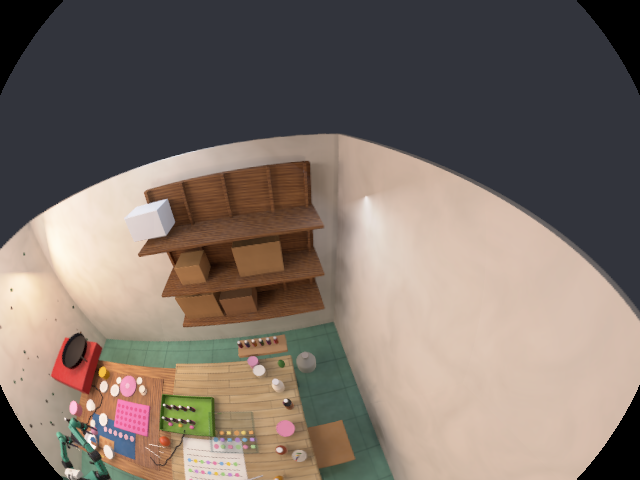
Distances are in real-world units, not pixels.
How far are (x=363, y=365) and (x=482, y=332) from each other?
1615mm

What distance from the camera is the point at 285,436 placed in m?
1.08

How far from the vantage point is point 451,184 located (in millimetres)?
611

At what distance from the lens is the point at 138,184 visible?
4.409 ft

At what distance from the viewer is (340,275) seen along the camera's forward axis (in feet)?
7.38

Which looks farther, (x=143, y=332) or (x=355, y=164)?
(x=143, y=332)

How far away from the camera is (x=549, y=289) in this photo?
285 millimetres

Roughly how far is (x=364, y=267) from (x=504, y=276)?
1.12 meters

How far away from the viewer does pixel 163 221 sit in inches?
50.28

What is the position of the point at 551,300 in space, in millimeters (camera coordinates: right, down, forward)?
(566, 148, 276)

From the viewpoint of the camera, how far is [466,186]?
54.6 cm

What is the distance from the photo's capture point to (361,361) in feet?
6.15

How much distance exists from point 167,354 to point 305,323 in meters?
2.24

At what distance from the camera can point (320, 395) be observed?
2031 millimetres

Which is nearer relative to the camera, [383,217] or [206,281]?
[383,217]

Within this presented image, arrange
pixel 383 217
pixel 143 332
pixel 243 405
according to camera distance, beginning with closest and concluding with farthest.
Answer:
1. pixel 383 217
2. pixel 243 405
3. pixel 143 332

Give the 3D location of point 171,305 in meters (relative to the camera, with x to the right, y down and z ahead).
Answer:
(-1.871, 0.825, 2.123)

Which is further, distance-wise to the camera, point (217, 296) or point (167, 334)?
point (167, 334)

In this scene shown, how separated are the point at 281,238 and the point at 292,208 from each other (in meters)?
0.31

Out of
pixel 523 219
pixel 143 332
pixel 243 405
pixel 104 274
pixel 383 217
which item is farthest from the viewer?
pixel 143 332

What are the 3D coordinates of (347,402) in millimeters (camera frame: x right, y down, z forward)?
(319, 1887, 1940)

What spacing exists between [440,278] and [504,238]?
0.34 metres

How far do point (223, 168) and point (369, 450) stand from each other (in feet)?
10.19
